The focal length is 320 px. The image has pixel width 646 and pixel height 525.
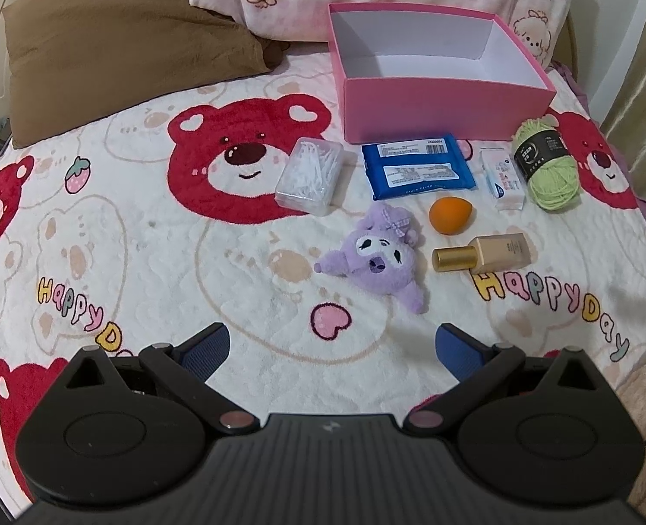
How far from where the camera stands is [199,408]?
65 mm

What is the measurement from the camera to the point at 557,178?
0.298 m

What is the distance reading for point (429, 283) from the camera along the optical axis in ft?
1.040

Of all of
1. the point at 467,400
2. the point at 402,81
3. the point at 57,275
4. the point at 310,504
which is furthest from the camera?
the point at 57,275

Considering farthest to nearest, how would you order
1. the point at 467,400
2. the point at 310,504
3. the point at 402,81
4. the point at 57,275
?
the point at 57,275, the point at 402,81, the point at 467,400, the point at 310,504

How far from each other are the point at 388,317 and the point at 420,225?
112 mm

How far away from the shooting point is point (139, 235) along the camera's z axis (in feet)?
1.146

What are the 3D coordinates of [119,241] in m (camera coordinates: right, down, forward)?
(-0.256, -0.025, 0.347)

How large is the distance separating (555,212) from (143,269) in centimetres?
51.6

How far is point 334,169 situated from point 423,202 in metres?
0.109

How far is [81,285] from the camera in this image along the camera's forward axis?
322mm

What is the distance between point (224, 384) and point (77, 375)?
226 mm

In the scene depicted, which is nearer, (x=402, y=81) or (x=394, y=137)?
(x=402, y=81)

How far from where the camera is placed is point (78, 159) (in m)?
0.407

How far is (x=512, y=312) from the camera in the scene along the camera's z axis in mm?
297

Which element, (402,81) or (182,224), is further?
(182,224)

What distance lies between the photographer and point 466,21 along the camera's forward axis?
373 millimetres

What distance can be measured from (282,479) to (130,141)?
52.1 cm

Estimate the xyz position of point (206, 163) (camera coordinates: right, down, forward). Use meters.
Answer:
(-0.152, -0.128, 0.388)

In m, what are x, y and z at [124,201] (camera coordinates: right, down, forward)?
(-0.267, -0.080, 0.370)

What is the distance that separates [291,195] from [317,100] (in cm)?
18.2

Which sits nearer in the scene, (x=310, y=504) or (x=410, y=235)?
(x=310, y=504)

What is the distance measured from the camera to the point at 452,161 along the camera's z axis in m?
0.365
